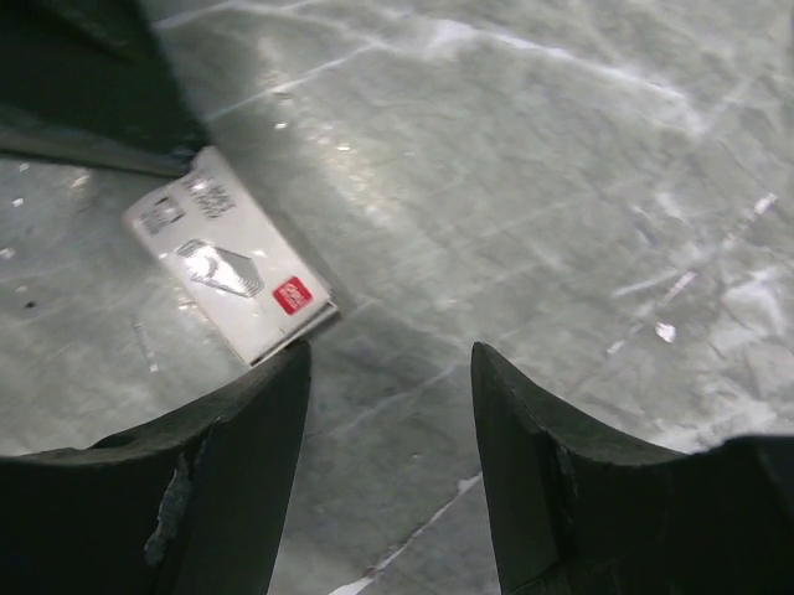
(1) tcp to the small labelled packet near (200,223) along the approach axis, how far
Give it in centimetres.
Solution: 1.9 centimetres
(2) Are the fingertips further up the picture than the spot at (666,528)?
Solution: Yes
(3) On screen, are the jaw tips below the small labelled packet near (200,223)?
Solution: Yes
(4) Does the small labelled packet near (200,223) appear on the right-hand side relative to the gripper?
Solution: No
